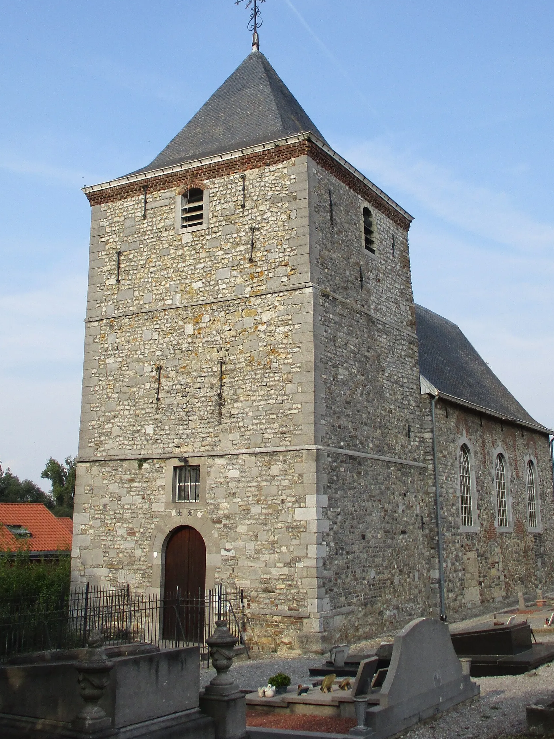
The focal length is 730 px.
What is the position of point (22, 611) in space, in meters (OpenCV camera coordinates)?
(-4.59, 4.37, 13.26)

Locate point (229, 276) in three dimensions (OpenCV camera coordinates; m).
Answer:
(-0.91, -1.77, 13.94)

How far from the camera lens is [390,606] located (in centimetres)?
1396

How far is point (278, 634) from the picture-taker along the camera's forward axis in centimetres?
1197

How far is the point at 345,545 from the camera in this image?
12770mm

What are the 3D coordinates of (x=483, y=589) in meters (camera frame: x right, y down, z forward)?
(5.03, 5.37, 17.84)

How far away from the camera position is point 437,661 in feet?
26.1

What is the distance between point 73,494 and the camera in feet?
174

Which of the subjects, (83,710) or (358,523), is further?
(358,523)

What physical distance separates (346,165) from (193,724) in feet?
38.2

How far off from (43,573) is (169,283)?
21.6 ft

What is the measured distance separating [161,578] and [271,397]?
3851 millimetres

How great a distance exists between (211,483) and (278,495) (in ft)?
4.65

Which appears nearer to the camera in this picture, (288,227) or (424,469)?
(288,227)

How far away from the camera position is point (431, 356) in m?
19.7

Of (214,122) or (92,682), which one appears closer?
(92,682)

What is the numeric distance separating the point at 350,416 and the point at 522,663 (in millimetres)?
5188

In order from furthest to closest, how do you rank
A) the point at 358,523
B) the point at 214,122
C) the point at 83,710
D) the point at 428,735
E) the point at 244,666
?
the point at 214,122
the point at 358,523
the point at 244,666
the point at 428,735
the point at 83,710

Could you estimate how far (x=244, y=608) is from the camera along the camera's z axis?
12.3m

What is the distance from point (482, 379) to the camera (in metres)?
22.8

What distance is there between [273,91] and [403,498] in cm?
926

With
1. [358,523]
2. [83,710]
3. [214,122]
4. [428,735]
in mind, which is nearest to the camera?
[83,710]

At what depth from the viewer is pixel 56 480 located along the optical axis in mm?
55851
